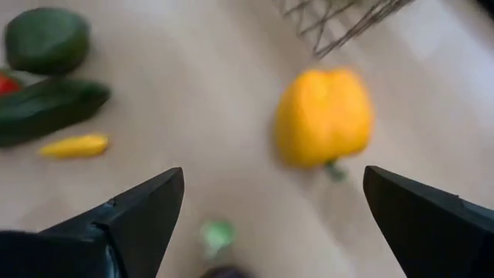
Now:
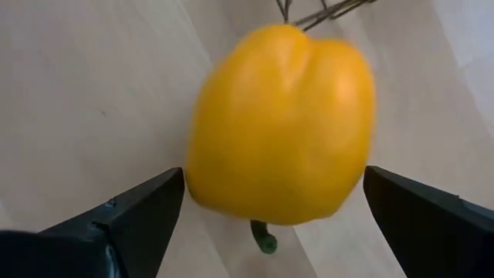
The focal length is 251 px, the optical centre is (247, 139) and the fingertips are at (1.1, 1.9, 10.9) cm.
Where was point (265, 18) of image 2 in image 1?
[305, 62]
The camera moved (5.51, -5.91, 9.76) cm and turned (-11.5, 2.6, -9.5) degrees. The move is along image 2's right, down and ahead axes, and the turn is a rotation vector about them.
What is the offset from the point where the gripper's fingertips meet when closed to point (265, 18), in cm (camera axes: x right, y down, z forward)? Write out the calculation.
Match in image 1: (305, 62)
Lens distortion: small
Corrected for the turn = (305, 62) rotated by (11.5, -2.6, 9.5) degrees = (315, 15)
Shift in x = 315 - 265 = 50 px
Pixels from centre = 315 - 247 = 68 px
Depth = (focal length * move right - pixels from centre * move ahead) / shift = (251 * 5.51 - 68 * 9.76) / 50 = (1383.01 - 663.68) / 50 = 719.33 / 50 = 14.4 cm
Right of the camera = (x - centre x) * depth / focal length = (265 - 247) * 14.4 / 251 = 1.0 cm
Down from the camera = (y - centre y) * depth / focal length = (18 - 139) * 14.4 / 251 = -6.9 cm
From the fingertips = (right, down, depth) - fingertips = (1.0, -6.9, 14.4) - (1.1, 1.9, 10.9) = (-0.1, -8.8, 3.5) cm
Is that point where the fingertips would close? no
